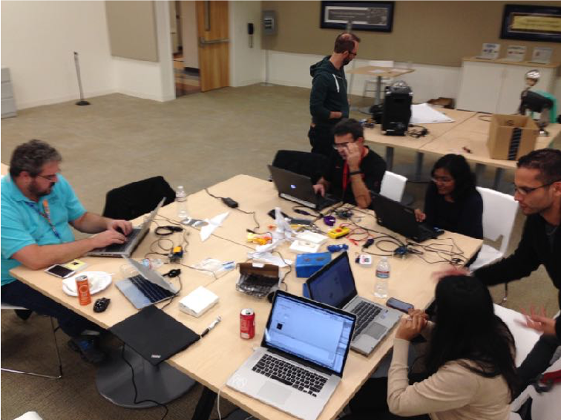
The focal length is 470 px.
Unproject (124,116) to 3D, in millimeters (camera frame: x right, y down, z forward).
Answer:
(-2367, -1422, 7082)

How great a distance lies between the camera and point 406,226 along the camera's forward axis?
8.12ft

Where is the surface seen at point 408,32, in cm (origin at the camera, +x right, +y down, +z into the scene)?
(212, -295, 775)

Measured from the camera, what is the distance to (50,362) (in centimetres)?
250

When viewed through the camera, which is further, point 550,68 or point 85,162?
point 550,68

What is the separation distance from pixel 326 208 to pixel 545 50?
5.81 meters

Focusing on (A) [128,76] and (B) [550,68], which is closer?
(B) [550,68]

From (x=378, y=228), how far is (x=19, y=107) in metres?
2.51

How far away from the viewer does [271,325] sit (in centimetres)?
171

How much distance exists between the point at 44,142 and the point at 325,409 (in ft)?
5.40

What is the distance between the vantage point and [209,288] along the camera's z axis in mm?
2080

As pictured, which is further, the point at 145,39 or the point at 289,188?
the point at 145,39

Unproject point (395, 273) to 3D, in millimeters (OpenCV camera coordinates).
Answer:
(546, 300, 2213)

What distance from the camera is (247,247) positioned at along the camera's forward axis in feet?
7.93

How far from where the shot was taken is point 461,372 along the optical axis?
1419 millimetres

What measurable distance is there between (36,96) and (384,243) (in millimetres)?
3160

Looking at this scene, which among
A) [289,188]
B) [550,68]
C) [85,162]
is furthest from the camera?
[550,68]

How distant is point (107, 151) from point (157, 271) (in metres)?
3.86

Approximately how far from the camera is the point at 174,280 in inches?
84.2

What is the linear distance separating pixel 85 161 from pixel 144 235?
320 centimetres

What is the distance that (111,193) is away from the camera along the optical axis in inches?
111

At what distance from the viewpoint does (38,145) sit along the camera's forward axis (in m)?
1.92

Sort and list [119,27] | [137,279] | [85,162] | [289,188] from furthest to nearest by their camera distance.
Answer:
1. [119,27]
2. [85,162]
3. [289,188]
4. [137,279]
